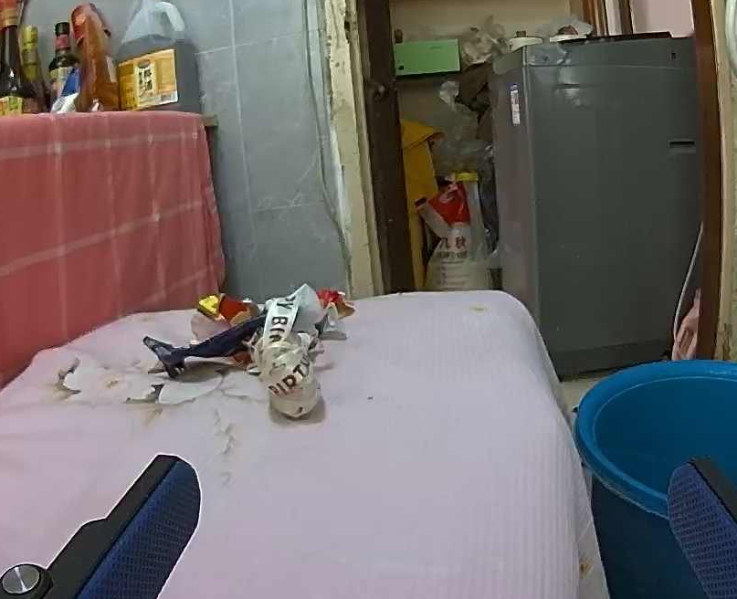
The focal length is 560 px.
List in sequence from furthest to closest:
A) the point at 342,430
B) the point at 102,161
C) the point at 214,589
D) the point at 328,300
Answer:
the point at 102,161
the point at 328,300
the point at 342,430
the point at 214,589

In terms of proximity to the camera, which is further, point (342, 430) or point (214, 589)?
point (342, 430)

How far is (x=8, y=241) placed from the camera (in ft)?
1.486

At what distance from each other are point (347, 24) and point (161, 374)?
2.334ft

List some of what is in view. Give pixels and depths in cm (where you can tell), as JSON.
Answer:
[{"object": "pink-clothed desk", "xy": [342, 556], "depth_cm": 21.7}, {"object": "blue bucket", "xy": [726, 465]}]

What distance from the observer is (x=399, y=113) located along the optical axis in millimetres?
1899

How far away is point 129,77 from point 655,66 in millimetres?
1141

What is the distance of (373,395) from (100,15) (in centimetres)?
97.7

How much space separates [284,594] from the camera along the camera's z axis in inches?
7.79

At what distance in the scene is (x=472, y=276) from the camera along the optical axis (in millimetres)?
1861

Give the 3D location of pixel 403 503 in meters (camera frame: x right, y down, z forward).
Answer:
(0.015, 0.094, 0.247)

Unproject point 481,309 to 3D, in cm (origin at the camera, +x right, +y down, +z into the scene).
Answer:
(9.8, 0.8, 48.2)

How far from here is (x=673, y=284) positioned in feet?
4.176

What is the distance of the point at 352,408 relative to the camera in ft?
1.083

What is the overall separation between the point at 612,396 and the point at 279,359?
32.5 cm

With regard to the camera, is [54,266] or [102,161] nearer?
[54,266]

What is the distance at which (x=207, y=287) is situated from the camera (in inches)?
34.74

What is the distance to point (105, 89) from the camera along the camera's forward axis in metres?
0.812
